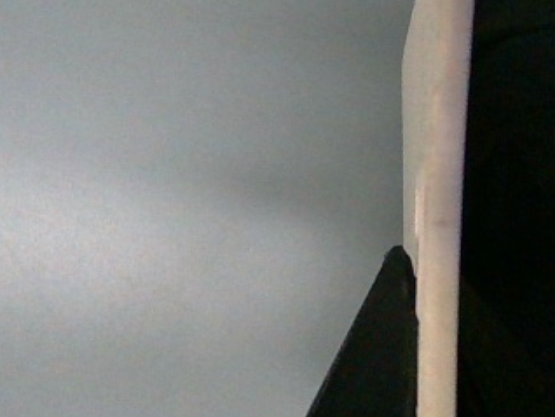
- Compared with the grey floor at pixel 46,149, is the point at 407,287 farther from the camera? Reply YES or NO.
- NO
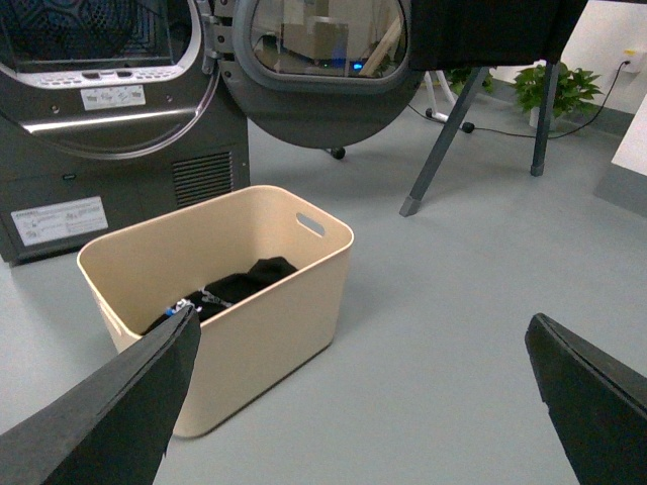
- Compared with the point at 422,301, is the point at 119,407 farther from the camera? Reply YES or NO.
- NO
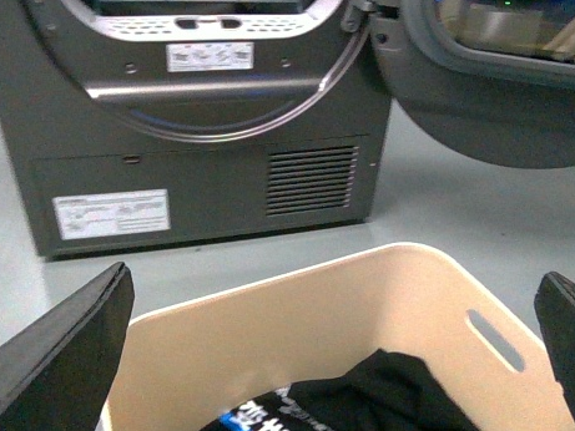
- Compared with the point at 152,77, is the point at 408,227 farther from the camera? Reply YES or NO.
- YES
